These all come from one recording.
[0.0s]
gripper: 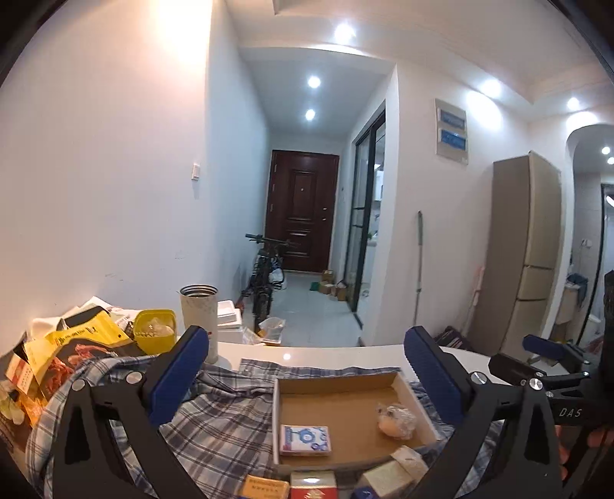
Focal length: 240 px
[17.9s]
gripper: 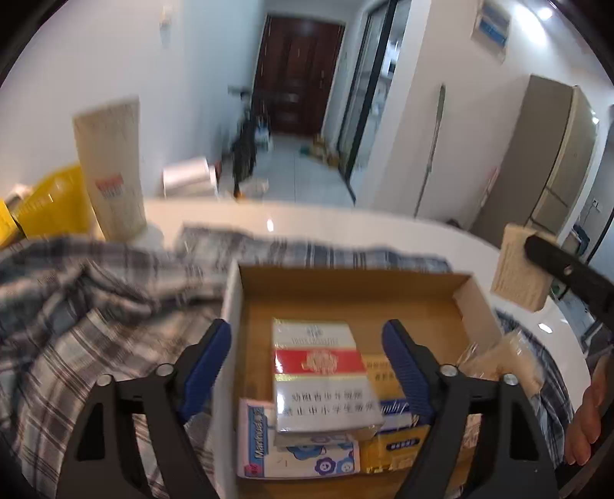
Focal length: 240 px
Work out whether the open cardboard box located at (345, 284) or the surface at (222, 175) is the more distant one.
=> The surface at (222, 175).
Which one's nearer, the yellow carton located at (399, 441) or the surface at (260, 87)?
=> The yellow carton located at (399, 441).
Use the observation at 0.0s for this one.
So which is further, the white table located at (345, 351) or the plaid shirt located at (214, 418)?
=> The white table.
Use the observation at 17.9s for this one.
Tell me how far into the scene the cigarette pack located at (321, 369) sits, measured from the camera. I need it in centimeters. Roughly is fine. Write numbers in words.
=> Twelve centimetres.
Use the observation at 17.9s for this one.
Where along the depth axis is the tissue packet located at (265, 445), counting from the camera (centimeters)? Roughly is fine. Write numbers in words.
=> Ten centimetres.
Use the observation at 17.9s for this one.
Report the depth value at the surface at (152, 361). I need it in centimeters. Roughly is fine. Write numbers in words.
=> Fourteen centimetres.
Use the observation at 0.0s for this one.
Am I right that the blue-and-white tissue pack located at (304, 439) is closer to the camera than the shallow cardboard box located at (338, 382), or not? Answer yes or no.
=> Yes.
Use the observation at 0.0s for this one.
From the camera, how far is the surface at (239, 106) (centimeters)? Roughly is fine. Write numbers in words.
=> One hundred sixty-six centimetres.
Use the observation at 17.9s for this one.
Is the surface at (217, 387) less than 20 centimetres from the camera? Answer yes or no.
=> Yes.
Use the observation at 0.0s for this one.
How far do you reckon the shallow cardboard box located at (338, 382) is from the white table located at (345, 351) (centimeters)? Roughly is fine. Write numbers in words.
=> Nineteen centimetres.
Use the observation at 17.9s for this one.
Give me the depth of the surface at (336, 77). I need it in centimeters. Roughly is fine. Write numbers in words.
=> Two hundred seventy-seven centimetres.
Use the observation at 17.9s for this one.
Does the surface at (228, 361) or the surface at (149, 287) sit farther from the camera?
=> The surface at (149, 287).
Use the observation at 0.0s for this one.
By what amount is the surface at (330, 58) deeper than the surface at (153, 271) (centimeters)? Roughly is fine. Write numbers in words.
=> Fifty-one centimetres.
